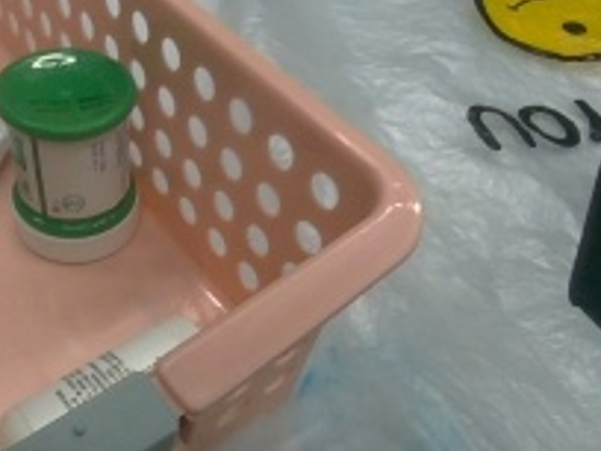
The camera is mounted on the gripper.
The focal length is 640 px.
Comparing the point at (104, 260) with the point at (248, 402), the nearer to the camera is the point at (248, 402).
The point at (534, 4) and the jar at (63, 145) sit about 28.9 centimeters from each other.
In camera coordinates, the jar at (63, 145) has a depth of 16.6 centimeters.
Seen from the camera, the point at (222, 390) lies at a depth of 9.5 centimeters.
In the real scene, the point at (301, 110) and the point at (104, 260) are separated by 9.5 centimeters, point to point.
A straight line from the point at (472, 237) to the point at (425, 334) would be 4.9 centimeters long.
Between the point at (472, 237) and the point at (301, 110), the nearer to the camera turns out to be the point at (301, 110).
Looking at the point at (534, 4) and the point at (425, 334), the one further back is the point at (534, 4).
